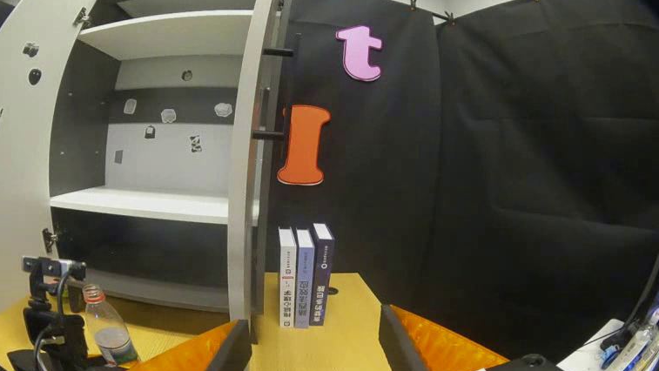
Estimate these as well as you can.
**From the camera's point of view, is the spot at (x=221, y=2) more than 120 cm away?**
No

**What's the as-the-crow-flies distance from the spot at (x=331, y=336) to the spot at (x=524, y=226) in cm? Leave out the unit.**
72.6

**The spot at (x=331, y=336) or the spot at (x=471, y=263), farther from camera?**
spot at (x=471, y=263)

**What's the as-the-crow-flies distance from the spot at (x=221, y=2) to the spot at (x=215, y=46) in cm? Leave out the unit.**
16.3

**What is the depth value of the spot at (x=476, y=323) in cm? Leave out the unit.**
83.3

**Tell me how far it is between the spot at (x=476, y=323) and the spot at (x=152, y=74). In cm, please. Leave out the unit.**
146.2

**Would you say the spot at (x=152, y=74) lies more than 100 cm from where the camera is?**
No

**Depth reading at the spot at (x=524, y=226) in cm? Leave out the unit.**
76.0

